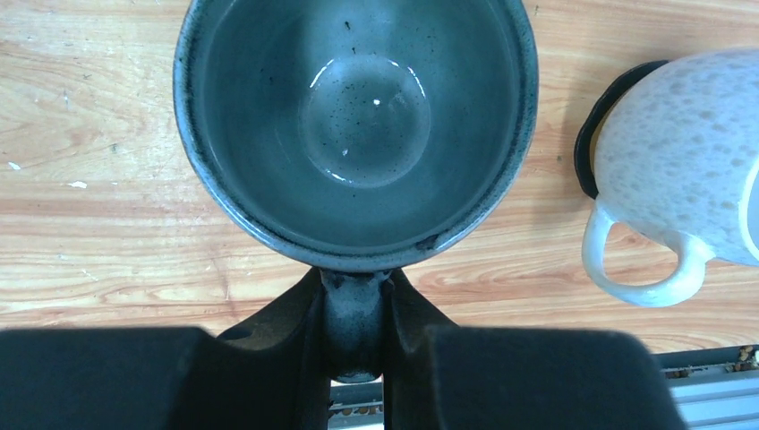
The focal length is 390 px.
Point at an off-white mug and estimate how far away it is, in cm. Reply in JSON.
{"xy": [676, 163], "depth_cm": 15.9}
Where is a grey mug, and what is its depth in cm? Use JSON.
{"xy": [356, 103], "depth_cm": 12.0}
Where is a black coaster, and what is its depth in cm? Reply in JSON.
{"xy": [586, 174], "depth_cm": 22.7}
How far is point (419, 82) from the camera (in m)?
0.118
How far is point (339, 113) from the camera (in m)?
0.120
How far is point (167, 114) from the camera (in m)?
0.180
